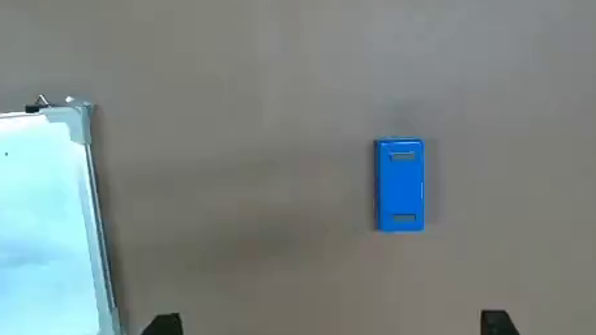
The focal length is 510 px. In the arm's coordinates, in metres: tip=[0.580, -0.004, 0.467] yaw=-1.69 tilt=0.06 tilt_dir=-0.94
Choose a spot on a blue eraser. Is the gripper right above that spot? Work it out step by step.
Blue eraser: pixel (398, 155)
Spot straight below the gripper: (342, 154)
Gap right in the image ≈ 0.064 m
Gap up in the image ≈ 0.001 m
Image right, in the arm's axes = (cos(yaw), sin(yaw)) = (cos(-1.69), sin(-1.69)) = (-0.119, -0.993)
Image up, in the arm's axes = (-sin(yaw), cos(yaw)) = (0.993, -0.119)
Move = gap right × image right + gap up × image up = 0.064 × (-0.119, -0.993) + 0.001 × (0.993, -0.119) = (-0.007, -0.064) m
Goal = tip + move = (0.580, -0.004) + (-0.007, -0.064) = (0.573, -0.068) m
Distance to move = √((-0.007)² + (-0.064)²) = 0.064 m
Lined up (within 0.02 m)? 0.064 ≥ 0.02, so no
